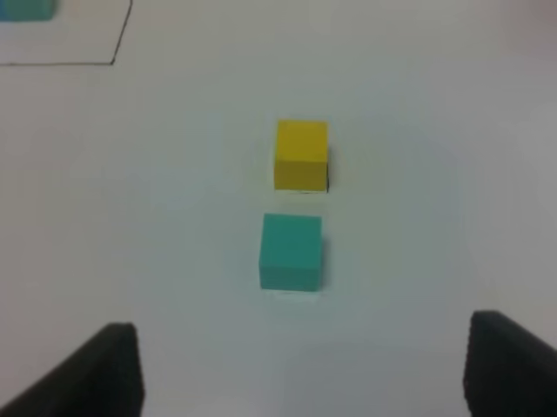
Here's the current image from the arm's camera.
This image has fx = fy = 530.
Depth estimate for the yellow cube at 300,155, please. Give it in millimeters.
It's roughly 399mm from the lens.
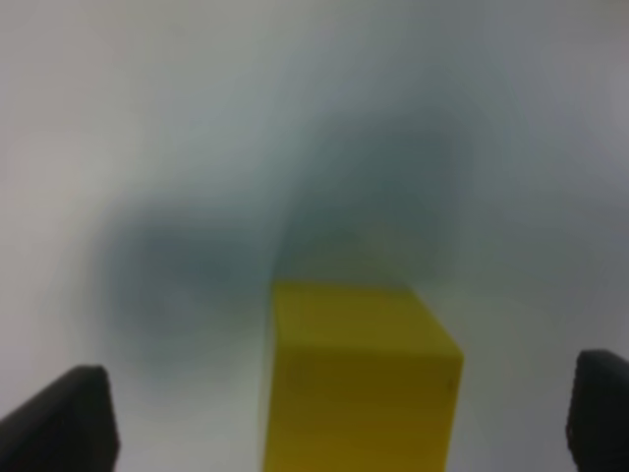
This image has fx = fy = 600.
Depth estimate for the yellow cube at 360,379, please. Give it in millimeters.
It's roughly 116mm from the lens.
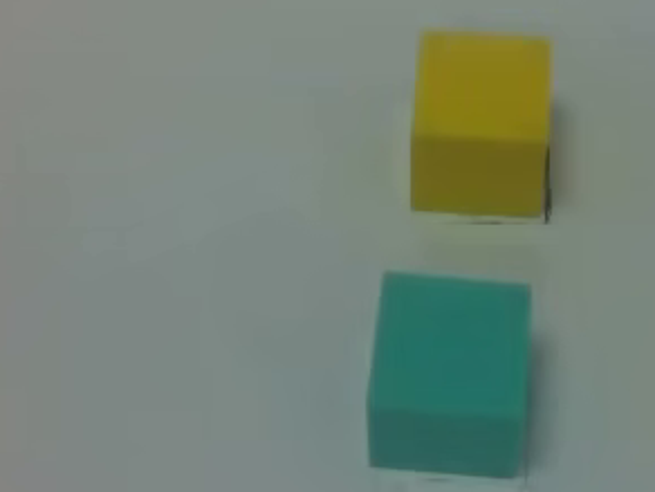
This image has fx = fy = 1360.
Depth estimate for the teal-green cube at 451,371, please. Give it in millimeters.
It's roughly 351mm from the lens.
